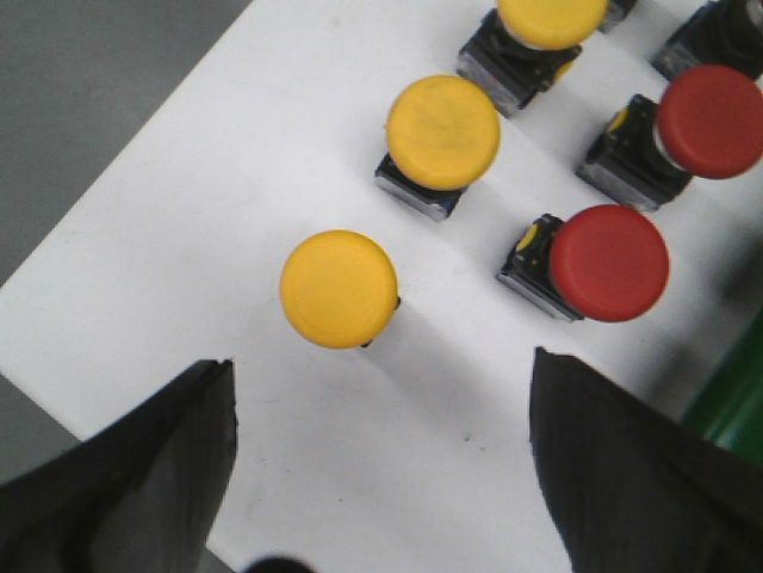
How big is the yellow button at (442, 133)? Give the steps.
Physical size ≈ 3.8 cm
Opposite edges: (442, 75), (442, 190)
Size in pixels = 190 - 75 = 115 px
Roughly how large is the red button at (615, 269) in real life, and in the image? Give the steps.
Physical size ≈ 3.8 cm
Opposite edges: (568, 221), (651, 305)
Size in pixels = sqrt((651 - 568)^2 + (305 - 221)^2) = 118 px
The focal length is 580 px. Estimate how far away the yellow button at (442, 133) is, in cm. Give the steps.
Distance = focal length * physical size / size in pixels = 580 * 3.8 / 115 = 19.2 cm
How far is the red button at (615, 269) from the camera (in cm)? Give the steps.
Distance = focal length * physical size / size in pixels = 580 * 3.8 / 118 = 18.7 cm
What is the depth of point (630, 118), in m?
0.23
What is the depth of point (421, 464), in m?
0.26
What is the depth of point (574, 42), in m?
0.20
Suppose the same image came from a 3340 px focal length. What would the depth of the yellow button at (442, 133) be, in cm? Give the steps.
Distance = focal length * physical size / size in pixels = 3340 * 3.8 / 115 = 110.4 cm
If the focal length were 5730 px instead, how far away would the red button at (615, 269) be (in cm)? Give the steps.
Distance = focal length * physical size / size in pixels = 5730 * 3.8 / 118 = 184.5 cm
